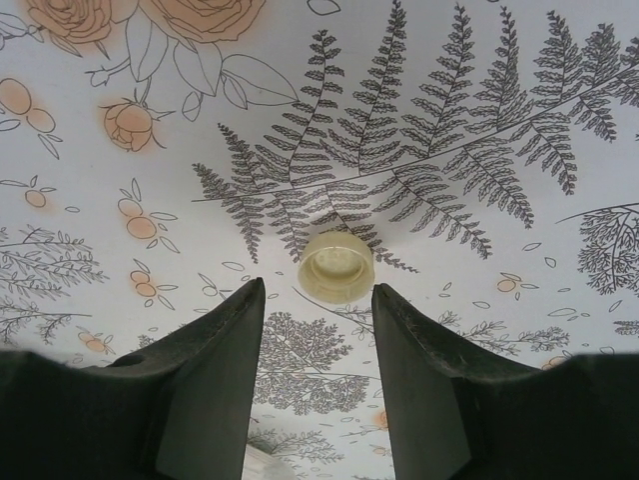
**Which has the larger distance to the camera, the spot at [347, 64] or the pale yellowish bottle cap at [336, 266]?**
the pale yellowish bottle cap at [336, 266]

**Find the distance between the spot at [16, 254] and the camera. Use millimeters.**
178 mm

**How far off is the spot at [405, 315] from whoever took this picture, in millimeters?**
105 mm

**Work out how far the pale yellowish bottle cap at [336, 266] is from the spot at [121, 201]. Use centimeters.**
9.1 cm

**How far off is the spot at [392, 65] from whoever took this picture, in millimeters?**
119 mm

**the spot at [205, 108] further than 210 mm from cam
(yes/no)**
no

